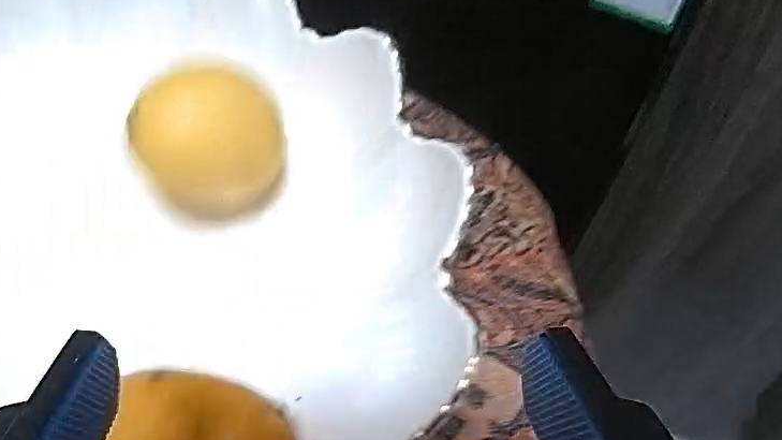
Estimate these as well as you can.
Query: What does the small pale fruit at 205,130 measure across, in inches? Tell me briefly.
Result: To grasp the small pale fruit at 205,130, the gripper must open about 2.1 in.
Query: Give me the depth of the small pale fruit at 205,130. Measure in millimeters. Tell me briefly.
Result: The z-distance from the camera to the small pale fruit at 205,130 is 235 mm.
